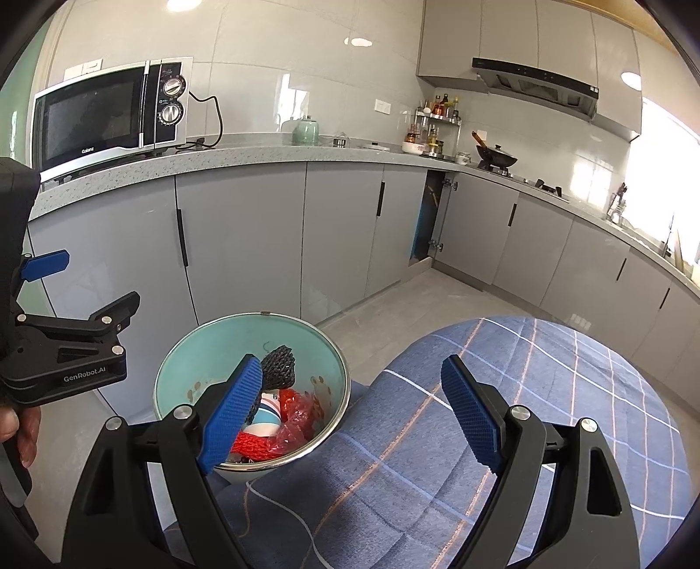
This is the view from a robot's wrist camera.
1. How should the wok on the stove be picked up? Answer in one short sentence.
Hold it by its handle and keep it level, taking care in case it is hot.
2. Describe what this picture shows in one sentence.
A kitchen with grey cabinets, a microwave on the counter and a wok on the stove is seen behind black grippers with blue pads, a round container holding red and black items, and a blue checked cloth.
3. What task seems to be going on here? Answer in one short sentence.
Someone seems to be using hand-held grippers to handle items in a round container in a kitchen.
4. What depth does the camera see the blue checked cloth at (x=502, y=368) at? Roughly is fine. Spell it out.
two hundred eighty-three millimetres
